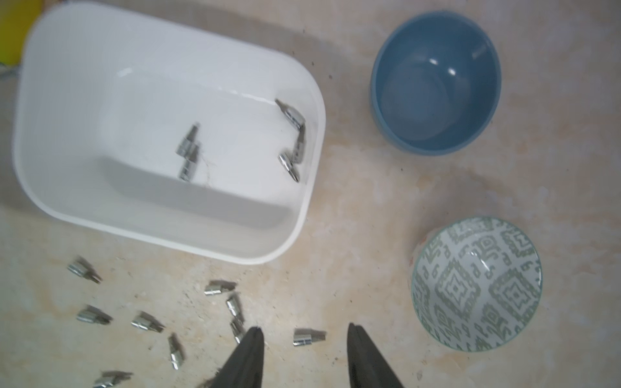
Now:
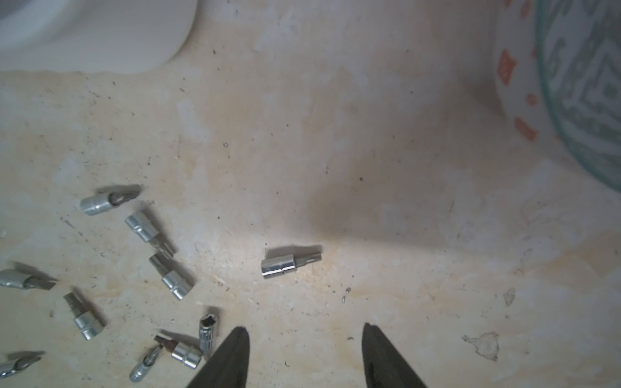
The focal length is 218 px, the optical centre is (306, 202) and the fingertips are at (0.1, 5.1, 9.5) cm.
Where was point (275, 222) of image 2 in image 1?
[304, 315]
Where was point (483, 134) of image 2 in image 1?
[408, 291]
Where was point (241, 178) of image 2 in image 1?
[291, 289]
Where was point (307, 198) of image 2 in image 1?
[323, 305]
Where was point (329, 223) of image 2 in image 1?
[332, 320]
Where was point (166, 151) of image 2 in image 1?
[256, 269]
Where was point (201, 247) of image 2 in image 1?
[259, 321]
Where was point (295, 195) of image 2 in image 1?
[317, 303]
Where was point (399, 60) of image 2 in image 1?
[374, 253]
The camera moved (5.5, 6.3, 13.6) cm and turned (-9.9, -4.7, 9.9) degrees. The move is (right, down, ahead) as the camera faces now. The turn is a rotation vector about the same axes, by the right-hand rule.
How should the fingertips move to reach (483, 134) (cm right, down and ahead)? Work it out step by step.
Match in image 1: (408, 291)
Lens distortion: small, but non-square pixels can throw off triangulation
Estimated depth ≈ 11.6 cm
Right of the camera ≈ 9.4 cm
Down from the camera ≈ -3.4 cm
Offset = (right, down, depth) - fingertips = (9.4, -3.4, 11.6) - (0.1, 5.1, 9.5) = (9.3, -8.5, 2.1) cm
Is that point where the fingertips would close? no
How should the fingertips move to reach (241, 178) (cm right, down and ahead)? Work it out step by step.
Match in image 1: (291, 289)
Lens distortion: small
With the camera's turn undone = (291, 289) rotated by (9.9, 4.7, -9.9) degrees = (320, 248)
Shift in x = 320 - 241 = 79 px
Pixels from centre = 320 - 306 = 14 px
Depth = (focal length × move right - pixels from centre × move ahead) / shift = (218 × 5.5 - 14 × 13.6) / 79 = (1199 - 190.4) / 79 = 1008.6 / 79 = 12.8 cm
Right of the camera = (x - centre x) × depth / focal length = (241 - 306) × 12.8 / 218 = -3.8 cm
Down from the camera = (y - centre y) × depth / focal length = (178 - 202) × 12.8 / 218 = -1.4 cm
Offset = (right, down, depth) - fingertips = (-3.8, -1.4, 12.8) - (0.1, 5.1, 9.5) = (-3.9, -6.5, 3.3) cm
Is that point where the fingertips would close? no
